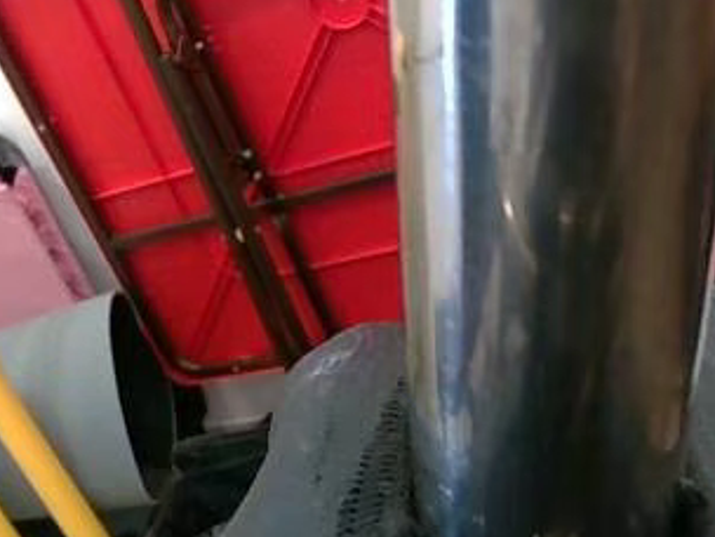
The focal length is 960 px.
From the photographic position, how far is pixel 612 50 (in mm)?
67

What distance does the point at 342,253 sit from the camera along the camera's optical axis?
1141 mm

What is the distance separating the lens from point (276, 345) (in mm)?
1150

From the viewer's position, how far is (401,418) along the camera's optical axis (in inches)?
2.89

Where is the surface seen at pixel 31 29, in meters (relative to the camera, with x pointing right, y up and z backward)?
(-0.371, 0.274, -1.104)

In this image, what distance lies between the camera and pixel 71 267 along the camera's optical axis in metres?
1.30

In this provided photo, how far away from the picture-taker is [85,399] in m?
1.13

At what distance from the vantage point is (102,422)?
1132mm

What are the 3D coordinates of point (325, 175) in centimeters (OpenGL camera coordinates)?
(-3.5, 10.6, -109.3)

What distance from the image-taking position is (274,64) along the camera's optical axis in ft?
3.42

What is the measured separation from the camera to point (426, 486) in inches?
2.74
